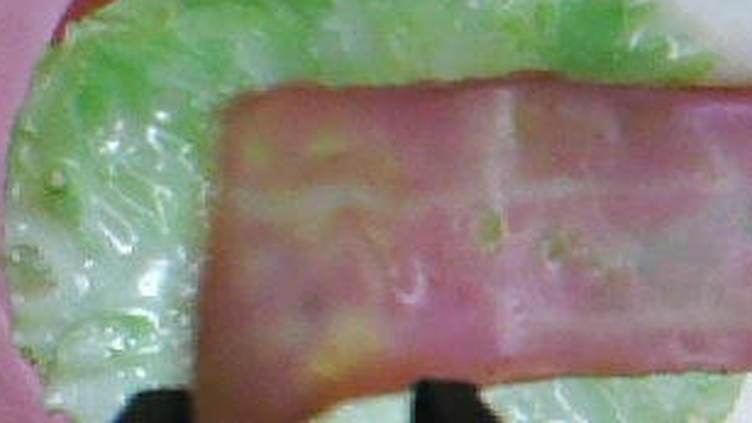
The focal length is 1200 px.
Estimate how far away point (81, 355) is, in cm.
19.1
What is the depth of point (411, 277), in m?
0.167
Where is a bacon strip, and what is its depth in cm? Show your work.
Position in the image: (501, 231)
Edge pixels: (559, 79), (571, 373)
Apparent size = sqrt((571 - 559)**2 + (373 - 79)**2) = 294 px
Physical size ~ 4.2 cm
Depth = focal length * physical size / apparent size = 1200 * 4.2 / 294 = 17.1 cm
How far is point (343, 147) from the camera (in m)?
0.168
